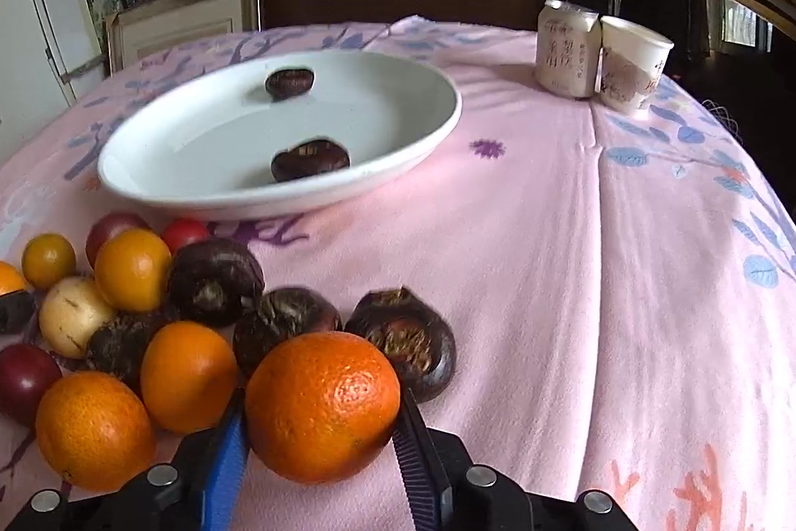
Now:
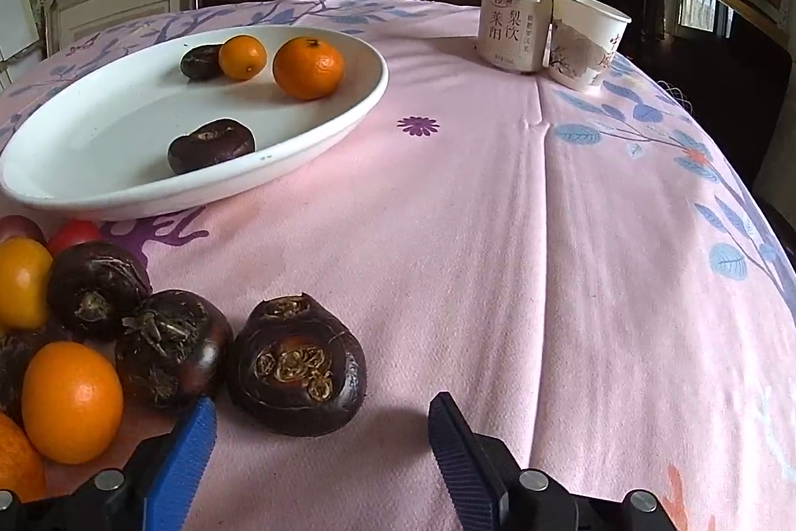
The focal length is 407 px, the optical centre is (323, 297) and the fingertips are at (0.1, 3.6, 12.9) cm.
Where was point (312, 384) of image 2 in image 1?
[414, 358]
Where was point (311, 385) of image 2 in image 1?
[414, 359]
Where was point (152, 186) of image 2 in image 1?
[259, 192]
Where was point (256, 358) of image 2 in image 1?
[368, 336]
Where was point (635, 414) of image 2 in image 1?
[676, 398]
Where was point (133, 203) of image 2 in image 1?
[240, 206]
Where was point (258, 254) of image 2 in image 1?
[356, 256]
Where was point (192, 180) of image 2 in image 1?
[296, 188]
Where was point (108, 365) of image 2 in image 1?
[227, 345]
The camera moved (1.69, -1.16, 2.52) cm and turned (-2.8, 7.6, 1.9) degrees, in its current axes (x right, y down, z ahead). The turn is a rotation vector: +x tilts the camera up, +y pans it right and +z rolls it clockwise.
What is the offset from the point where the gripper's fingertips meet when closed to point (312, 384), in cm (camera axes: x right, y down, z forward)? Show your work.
Same point in image 1: (414, 358)
Lens distortion: small
With the camera's turn undone = (414, 358) rotated by (2.8, -7.6, -1.9) degrees = (360, 335)
Shift in y = 335 − 384 = -49 px
Pixels from centre = 335 − 297 = 38 px
Depth = (focal length × move down − pixels from centre × move ahead) ÷ shift = (407 × (-1.16) − 38 × 2.52) ÷ (-49) = (-472.12 − 95.76) ÷ (-49) = -567.88 ÷ (-49) = 11.6 cm
Right of the camera = (x − centre x) × depth ÷ focal length = (312 − 323) × 11.6 ÷ 407 = -0.3 cm
Down from the camera = (y − centre y) × depth ÷ focal length = (384 − 297) × 11.6 ÷ 407 = 2.5 cm
Offset = (right, down, depth) − fingertips = (-0.3, 2.5, 11.6) − (0.1, 3.6, 12.9) = (-0.4, -1.1, -1.3) cm
Between the fingers? maybe
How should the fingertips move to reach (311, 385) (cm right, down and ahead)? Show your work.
Same point in image 1: (414, 359)
Lens distortion: small
With the camera's turn undone = (414, 359) rotated by (2.8, -7.6, -1.9) degrees = (360, 336)
Shift in x = 360 − 311 = 49 px
Pixels from centre = 360 − 323 = 37 px
Depth = (focal length × move right − pixels from centre × move ahead) ÷ shift = (407 × 1.69 − 37 × 2.52) ÷ 49 = (687.83 − 93.24) ÷ 49 = 594.59 ÷ 49 = 12.1 cm
Right of the camera = (x − centre x) × depth ÷ focal length = (311 − 323) × 12.1 ÷ 407 = -0.4 cm
Down from the camera = (y − centre y) × depth ÷ focal length = (385 − 297) × 12.1 ÷ 407 = 2.6 cm
Offset = (right, down, depth) − fingertips = (-0.4, 2.6, 12.1) − (0.1, 3.6, 12.9) = (-0.5, -1.0, -0.8) cm
Between the fingers? maybe
